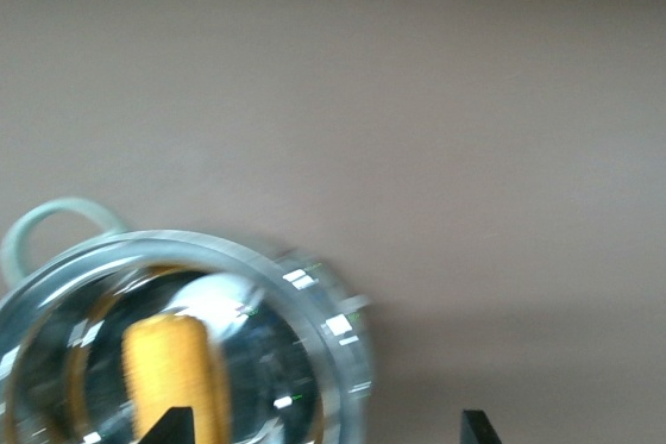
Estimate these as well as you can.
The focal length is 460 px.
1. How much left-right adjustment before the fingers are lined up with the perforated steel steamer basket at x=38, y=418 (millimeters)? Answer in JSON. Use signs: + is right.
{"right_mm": -193}
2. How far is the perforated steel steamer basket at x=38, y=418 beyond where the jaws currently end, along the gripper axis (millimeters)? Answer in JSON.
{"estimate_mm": 121}
